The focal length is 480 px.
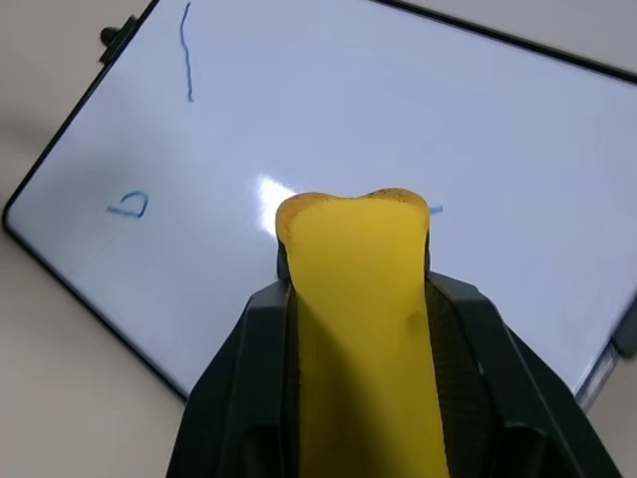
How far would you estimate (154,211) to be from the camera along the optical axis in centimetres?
25.4

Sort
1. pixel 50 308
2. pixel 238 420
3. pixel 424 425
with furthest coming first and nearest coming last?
pixel 50 308 > pixel 424 425 > pixel 238 420

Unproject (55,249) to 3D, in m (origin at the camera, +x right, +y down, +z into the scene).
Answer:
(-0.137, 0.005, 0.247)

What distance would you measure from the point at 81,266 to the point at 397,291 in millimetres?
200

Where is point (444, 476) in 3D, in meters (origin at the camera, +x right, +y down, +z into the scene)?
(0.022, 0.042, 0.083)

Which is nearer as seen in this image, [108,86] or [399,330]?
[399,330]

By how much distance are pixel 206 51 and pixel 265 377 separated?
25.3 centimetres

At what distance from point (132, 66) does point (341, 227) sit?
0.245 m

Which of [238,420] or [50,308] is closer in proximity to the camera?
[238,420]

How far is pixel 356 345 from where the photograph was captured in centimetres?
8.9

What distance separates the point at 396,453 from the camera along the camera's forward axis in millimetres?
84

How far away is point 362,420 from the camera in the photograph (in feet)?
0.281

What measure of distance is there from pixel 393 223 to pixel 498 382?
43mm

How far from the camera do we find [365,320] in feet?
0.298

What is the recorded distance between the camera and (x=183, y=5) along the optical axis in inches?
11.40

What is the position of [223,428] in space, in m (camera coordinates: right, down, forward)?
(-0.012, 0.025, 0.061)

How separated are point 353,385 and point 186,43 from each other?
0.256 meters

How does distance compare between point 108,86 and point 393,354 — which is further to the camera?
point 108,86

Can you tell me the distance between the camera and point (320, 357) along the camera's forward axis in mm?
89

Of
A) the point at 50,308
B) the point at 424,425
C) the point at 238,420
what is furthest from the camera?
the point at 50,308

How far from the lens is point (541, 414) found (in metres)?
0.062

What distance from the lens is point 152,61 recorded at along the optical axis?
0.938 ft
